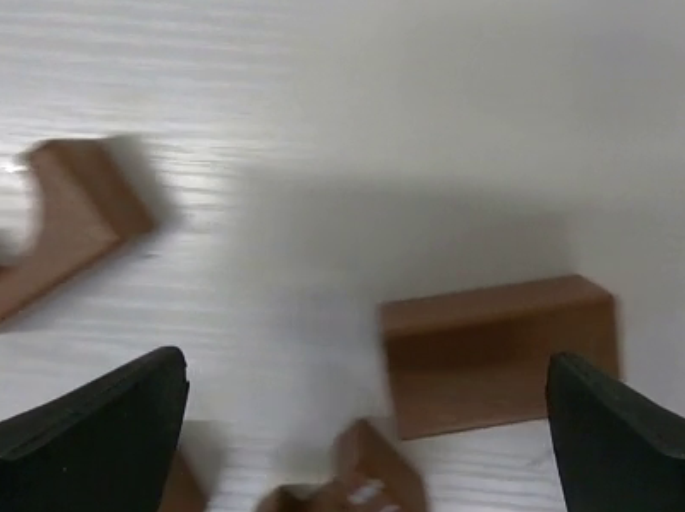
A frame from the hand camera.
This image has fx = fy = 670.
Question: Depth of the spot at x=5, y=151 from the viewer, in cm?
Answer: Around 18.6 centimeters.

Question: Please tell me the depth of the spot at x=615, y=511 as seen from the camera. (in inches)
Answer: Around 3.9 inches.

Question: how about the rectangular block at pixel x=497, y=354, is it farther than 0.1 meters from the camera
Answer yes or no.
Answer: Yes.

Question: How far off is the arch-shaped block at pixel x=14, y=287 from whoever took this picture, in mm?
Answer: Around 164 millimeters.

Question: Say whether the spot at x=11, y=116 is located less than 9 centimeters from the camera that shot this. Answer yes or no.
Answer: No.

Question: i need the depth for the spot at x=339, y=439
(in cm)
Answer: Around 19.5 centimeters.

